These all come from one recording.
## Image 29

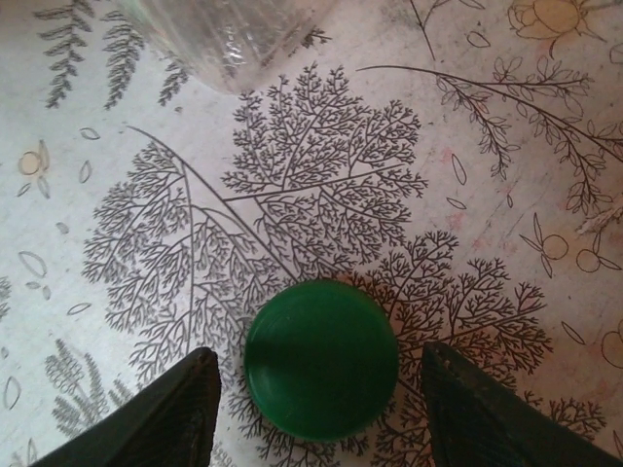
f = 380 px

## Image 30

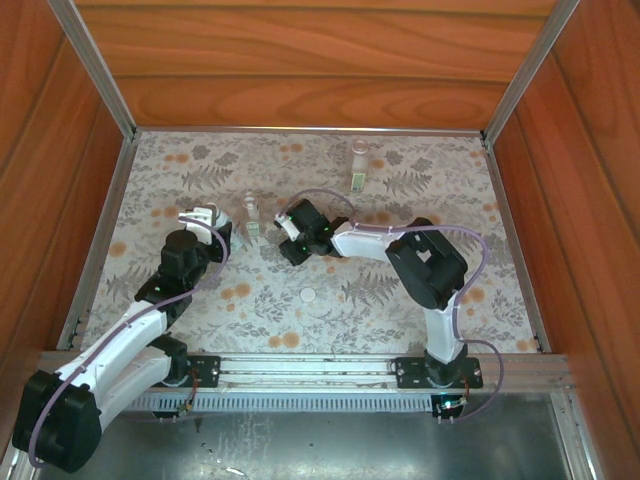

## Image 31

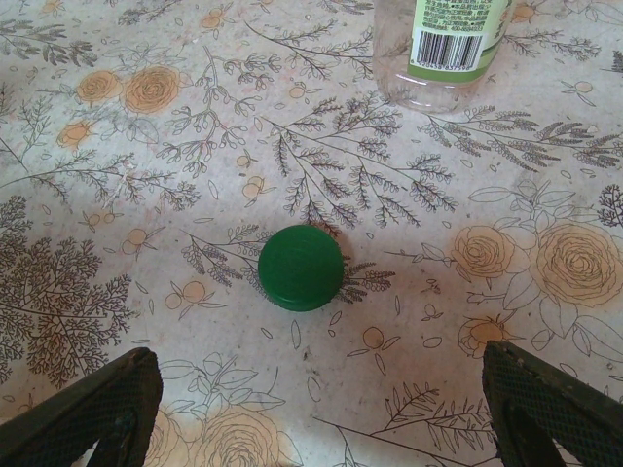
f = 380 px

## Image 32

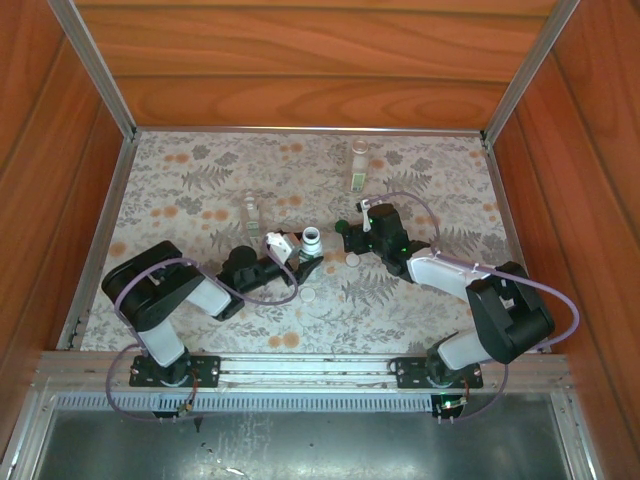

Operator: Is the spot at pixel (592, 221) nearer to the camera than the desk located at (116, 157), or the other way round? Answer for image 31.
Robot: the spot at pixel (592, 221)
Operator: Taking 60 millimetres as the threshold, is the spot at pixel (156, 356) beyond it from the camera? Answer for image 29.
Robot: yes
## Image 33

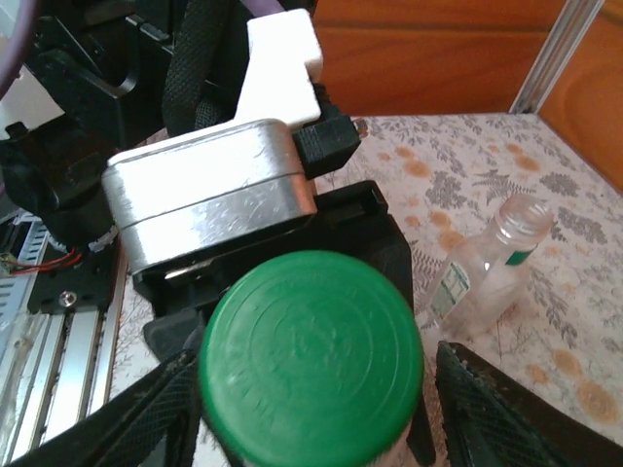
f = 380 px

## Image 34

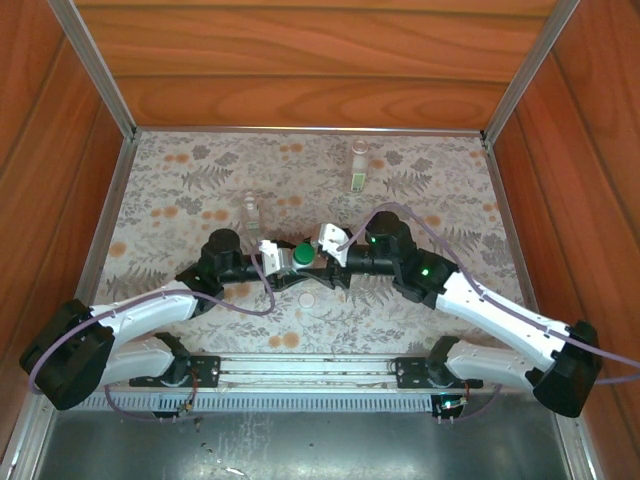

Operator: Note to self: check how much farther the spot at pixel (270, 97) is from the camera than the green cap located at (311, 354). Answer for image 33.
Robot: 23 millimetres
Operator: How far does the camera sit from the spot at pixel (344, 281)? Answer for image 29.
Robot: 106 millimetres
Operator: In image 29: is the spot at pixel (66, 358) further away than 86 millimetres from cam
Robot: yes
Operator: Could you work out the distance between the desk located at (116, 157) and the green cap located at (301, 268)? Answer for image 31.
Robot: 139 millimetres
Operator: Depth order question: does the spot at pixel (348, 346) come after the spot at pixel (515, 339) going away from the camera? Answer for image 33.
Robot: no
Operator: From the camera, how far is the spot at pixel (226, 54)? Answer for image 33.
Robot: 143 millimetres
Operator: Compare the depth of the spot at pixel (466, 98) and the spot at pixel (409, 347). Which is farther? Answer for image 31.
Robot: the spot at pixel (466, 98)
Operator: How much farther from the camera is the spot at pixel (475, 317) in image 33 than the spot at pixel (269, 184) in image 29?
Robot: 244 millimetres
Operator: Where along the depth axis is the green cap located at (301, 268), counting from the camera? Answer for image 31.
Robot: 171 millimetres
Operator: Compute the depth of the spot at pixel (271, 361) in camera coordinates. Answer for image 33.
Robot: 68 millimetres
